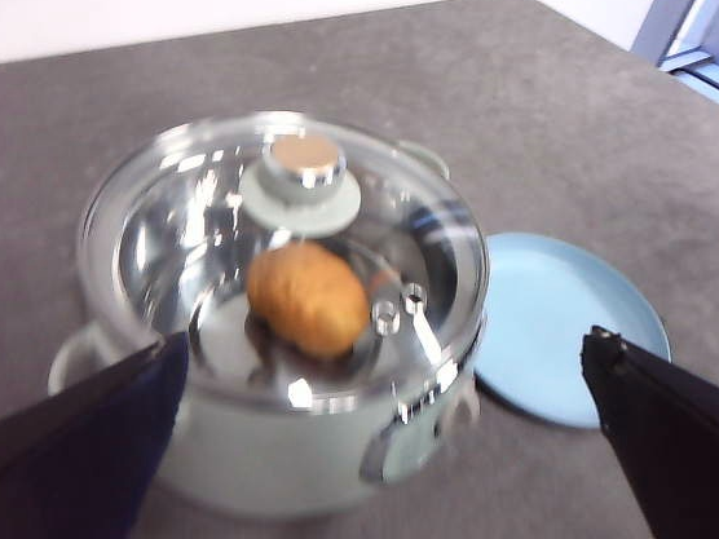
Straight-line range from the fingertips to the lid at (216, 193): 12 inches.
The distance between the lens and the plate at (552, 290) is 22 inches.
The golden-brown potato at (308, 294) is at a depth of 15 inches.
